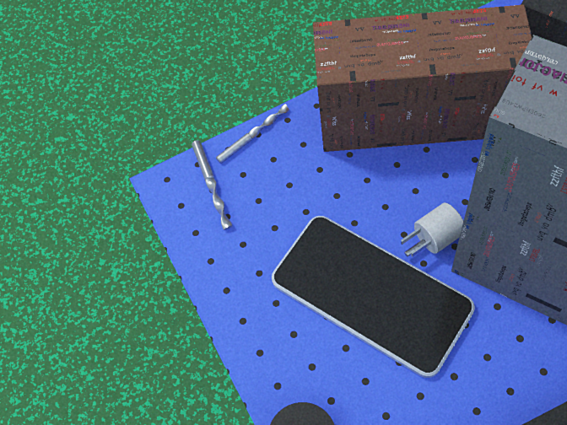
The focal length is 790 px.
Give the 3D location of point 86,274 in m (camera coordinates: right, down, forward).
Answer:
(-0.371, 0.117, 1.496)

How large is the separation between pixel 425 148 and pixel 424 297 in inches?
5.36

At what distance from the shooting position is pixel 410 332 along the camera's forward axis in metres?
0.578

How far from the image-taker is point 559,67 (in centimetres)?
42.3

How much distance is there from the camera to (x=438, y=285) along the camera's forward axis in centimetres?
59.2

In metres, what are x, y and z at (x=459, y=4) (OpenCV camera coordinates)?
(0.384, -0.455, 1.705)

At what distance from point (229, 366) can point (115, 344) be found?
888 millimetres

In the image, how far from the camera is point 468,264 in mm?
577

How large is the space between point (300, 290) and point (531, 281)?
0.560 ft

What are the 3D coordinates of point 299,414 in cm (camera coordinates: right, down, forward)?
(1.2, 14.1, 54.8)

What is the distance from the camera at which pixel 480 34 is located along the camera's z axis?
58.6 cm

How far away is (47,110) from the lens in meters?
1.679

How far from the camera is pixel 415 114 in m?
0.618

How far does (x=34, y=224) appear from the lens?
155.6 cm

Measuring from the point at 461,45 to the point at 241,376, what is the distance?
29.6cm

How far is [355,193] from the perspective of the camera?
2.112 ft
